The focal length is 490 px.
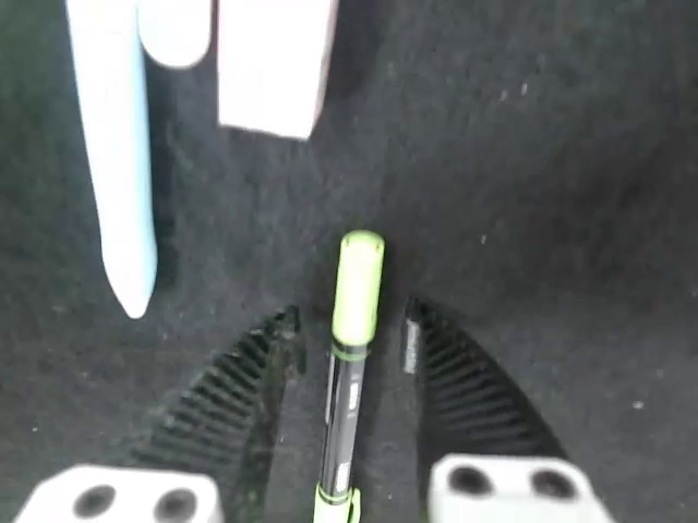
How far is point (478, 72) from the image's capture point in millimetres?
93

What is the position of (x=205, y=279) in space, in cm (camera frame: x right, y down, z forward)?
(-3.5, 0.6, 12.7)

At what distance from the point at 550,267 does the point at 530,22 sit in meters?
0.054

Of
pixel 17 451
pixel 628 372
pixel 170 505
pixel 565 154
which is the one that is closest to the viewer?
pixel 170 505

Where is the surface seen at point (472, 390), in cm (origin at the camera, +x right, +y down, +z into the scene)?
(2.6, 2.7, 9.9)

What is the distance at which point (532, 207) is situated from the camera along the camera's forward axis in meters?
0.107

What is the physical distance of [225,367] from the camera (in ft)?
0.336

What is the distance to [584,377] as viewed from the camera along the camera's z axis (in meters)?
0.133

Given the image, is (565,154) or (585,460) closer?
(565,154)

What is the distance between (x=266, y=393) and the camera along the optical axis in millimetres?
100

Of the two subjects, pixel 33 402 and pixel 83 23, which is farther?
pixel 33 402

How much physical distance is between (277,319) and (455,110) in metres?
0.065

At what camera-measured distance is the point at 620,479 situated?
15.6cm

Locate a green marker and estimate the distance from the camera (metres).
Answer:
(359, 274), 0.114 metres

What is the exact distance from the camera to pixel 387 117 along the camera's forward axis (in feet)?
0.325

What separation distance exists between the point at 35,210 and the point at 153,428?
0.066 m

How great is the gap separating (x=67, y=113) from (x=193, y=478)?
79 mm

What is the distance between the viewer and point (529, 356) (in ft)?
0.432
